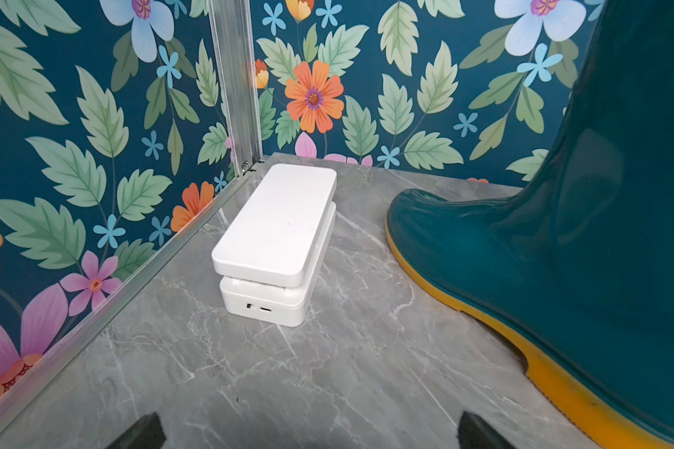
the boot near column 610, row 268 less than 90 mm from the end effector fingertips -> nope
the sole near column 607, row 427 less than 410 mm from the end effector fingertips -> yep
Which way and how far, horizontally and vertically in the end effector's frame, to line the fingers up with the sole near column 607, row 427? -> right by 158 mm / down by 64 mm
